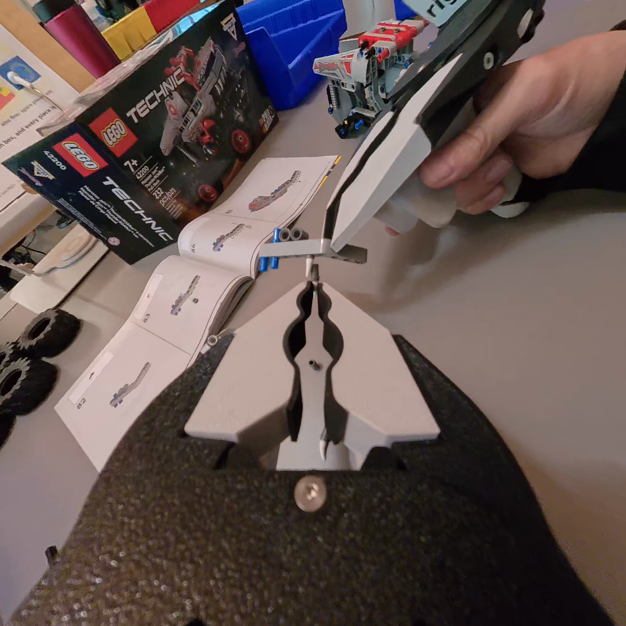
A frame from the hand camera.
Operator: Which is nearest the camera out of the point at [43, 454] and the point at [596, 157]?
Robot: the point at [596, 157]
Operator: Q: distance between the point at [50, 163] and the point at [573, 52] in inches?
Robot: roughly 15.5 inches
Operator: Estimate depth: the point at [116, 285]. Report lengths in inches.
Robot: roughly 13.3 inches
